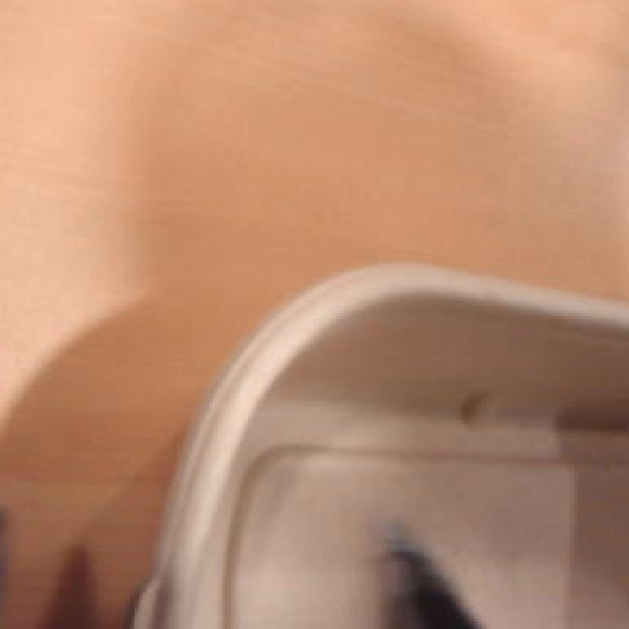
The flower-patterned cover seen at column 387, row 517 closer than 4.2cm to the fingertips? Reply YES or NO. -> I can't find the flower-patterned cover in this picture.
State whether the tray seen at column 444, row 501 appears left or right of the gripper. -> Right, judging by the image.
